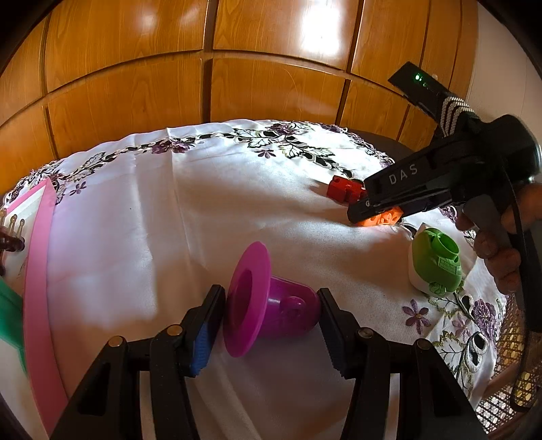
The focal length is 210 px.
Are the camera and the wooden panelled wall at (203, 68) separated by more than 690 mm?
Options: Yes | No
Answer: No
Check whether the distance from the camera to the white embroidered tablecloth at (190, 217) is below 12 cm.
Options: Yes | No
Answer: No
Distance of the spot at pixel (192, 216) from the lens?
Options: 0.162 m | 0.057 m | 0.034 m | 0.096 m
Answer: 0.162 m
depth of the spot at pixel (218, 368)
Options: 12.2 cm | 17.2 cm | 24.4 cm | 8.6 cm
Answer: 8.6 cm
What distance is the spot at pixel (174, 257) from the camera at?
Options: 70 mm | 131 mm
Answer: 131 mm
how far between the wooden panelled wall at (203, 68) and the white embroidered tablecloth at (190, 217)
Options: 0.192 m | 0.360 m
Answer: 0.360 m
